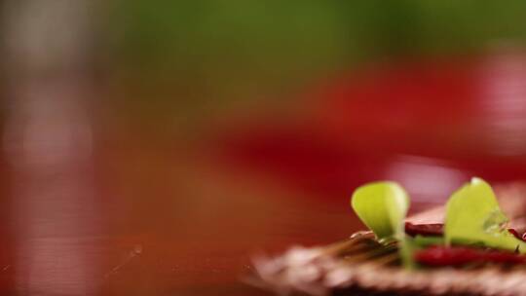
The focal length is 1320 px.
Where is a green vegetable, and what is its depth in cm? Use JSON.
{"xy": [382, 208], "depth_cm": 38.5}
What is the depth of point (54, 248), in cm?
47.6
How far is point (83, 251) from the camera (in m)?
0.47
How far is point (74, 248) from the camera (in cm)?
47.4
